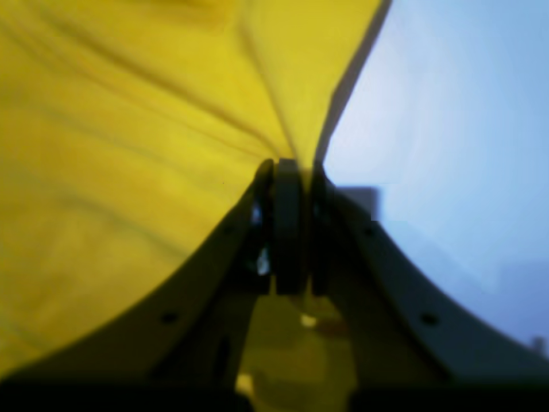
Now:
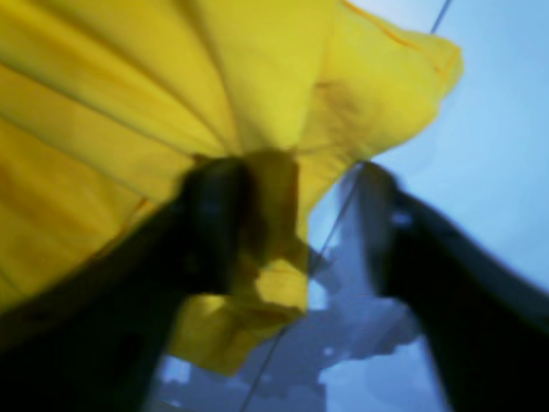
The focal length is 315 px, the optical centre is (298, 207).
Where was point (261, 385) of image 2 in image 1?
out of view
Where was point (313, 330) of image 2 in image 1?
out of view
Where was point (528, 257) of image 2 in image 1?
out of view
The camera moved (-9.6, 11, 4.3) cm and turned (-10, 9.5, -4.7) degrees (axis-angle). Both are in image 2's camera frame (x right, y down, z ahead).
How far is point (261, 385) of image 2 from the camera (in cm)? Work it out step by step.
Same point in image 1: out of view, so can't triangulate
Estimated depth ≈ 15.6 cm
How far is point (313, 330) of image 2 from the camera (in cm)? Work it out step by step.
Same point in image 1: out of view, so can't triangulate
Estimated depth ≈ 14.5 cm
